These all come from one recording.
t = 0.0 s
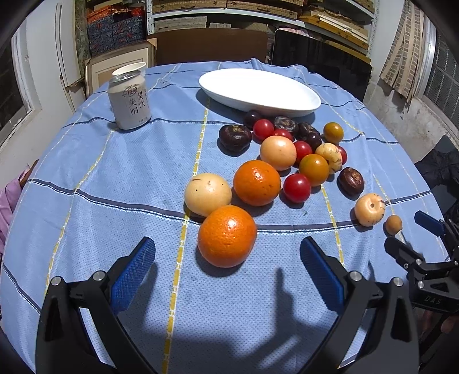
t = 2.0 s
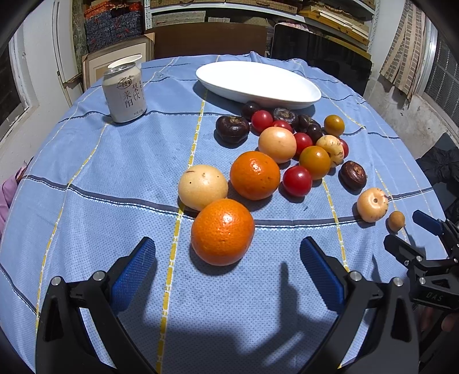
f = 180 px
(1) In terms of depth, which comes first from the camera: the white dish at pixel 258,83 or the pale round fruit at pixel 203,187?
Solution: the pale round fruit
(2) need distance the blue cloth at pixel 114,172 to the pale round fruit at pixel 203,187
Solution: roughly 119 mm
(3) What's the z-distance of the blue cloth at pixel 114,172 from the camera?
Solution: roughly 175 mm
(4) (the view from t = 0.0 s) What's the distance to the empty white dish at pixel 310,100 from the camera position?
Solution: roughly 320 mm
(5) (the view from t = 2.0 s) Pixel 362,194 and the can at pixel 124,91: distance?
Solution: roughly 334 mm
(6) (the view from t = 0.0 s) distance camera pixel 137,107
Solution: roughly 224 mm
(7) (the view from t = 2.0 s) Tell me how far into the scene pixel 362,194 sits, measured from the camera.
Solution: roughly 156 mm
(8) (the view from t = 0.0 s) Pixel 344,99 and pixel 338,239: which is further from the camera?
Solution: pixel 344,99
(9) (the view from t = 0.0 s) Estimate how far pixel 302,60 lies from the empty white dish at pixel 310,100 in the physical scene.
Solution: roughly 2690 mm
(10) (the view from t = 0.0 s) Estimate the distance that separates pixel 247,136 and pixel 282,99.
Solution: roughly 195 mm
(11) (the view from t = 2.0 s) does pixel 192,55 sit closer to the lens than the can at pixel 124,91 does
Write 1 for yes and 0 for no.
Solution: 0
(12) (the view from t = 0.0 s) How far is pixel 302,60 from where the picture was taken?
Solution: roughly 2025 mm
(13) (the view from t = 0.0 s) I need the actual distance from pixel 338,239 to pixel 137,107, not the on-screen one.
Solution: roughly 320 mm
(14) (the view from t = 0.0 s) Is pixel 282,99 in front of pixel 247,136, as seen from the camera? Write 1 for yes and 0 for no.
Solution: 0
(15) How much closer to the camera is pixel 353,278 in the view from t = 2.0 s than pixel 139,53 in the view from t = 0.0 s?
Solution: 824 mm
